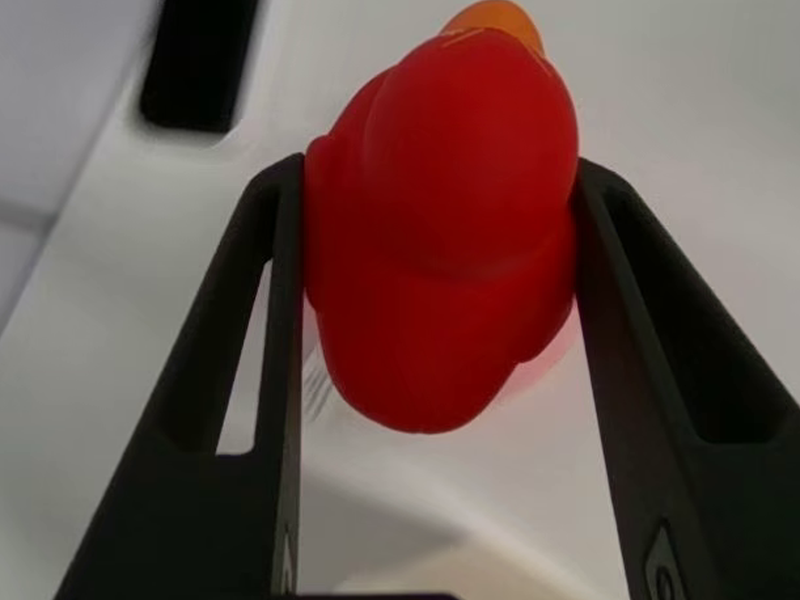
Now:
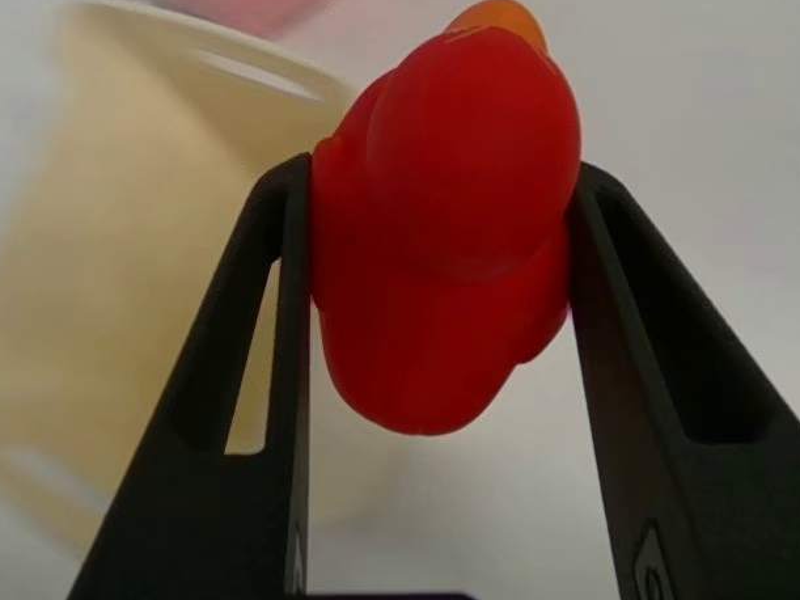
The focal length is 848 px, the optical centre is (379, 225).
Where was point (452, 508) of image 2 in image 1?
out of view
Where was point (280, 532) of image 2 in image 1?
on the gripper
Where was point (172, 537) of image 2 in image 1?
on the gripper
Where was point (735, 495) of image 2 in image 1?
on the gripper
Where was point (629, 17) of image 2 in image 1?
out of view
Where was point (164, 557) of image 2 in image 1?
on the gripper
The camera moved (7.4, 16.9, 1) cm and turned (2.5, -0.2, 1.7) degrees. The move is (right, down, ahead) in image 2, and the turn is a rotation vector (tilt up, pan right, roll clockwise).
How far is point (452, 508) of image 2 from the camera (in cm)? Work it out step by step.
In image 1: out of view, so can't triangulate
Depth ≈ 27.9 cm
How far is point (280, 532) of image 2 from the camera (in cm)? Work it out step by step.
In image 1: it moves with the camera, so can't triangulate
Depth ≈ 7.0 cm
